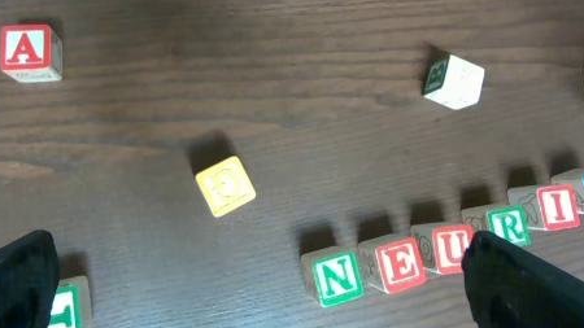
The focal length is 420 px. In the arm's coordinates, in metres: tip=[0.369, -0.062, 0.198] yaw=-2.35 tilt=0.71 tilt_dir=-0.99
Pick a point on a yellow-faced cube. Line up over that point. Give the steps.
Yellow-faced cube: at (226, 188)
Going straight down, the gripper lands at: (202, 224)
Gap right in the image: about 0.012 m
Gap up in the image: about 0.023 m
Image right, in the arm's axes = (cos(yaw), sin(yaw)) = (cos(-2.35), sin(-2.35)) = (-0.703, -0.711)
Image up, in the arm's axes = (-sin(yaw), cos(yaw)) = (0.711, -0.703)
Move = gap right * image right + gap up * image up = 0.012 * (-0.703, -0.711) + 0.023 * (0.711, -0.703) = (0.008, -0.025) m
Target = tip + move = (0.369, -0.062) + (0.008, -0.025) = (0.377, -0.087) m
Distance to move = sqrt(0.008^2 + (-0.025)^2) = 0.026 m
Lined up already (within 0.02 m)? 0.026 >= 0.02, so no
